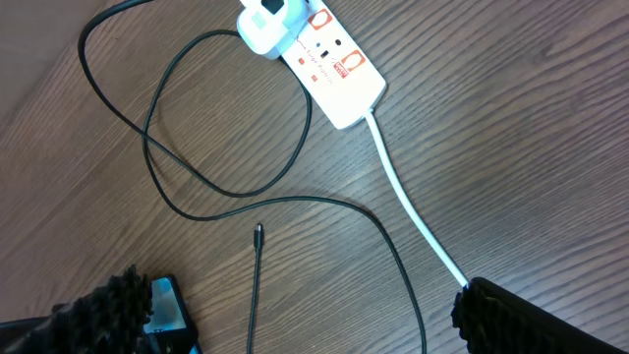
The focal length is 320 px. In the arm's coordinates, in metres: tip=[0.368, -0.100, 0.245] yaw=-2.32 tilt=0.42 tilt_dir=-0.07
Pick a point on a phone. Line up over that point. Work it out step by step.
Phone: pixel (171, 330)
Where the gripper would land: (376, 184)
Gap right in the picture ≈ -0.234 m
Gap up in the picture ≈ -0.183 m
Picture right, in the arm's axes = (cos(yaw), sin(yaw)) = (cos(-2.32), sin(-2.32)) = (-0.681, -0.732)
Picture up, in the arm's axes = (-sin(yaw), cos(yaw)) = (0.732, -0.681)
Move = gap right · picture right + gap up · picture up = -0.234 · (-0.681, -0.732) + (-0.183) · (0.732, -0.681) = (0.025, 0.296) m
Goal = tip + move = (0.368, -0.100) + (0.025, 0.296) = (0.393, 0.196) m
Length of the move = √(0.025² + 0.296²) = 0.297 m
Already lined up (within 0.02 m)? 0.297 ≥ 0.02, so no
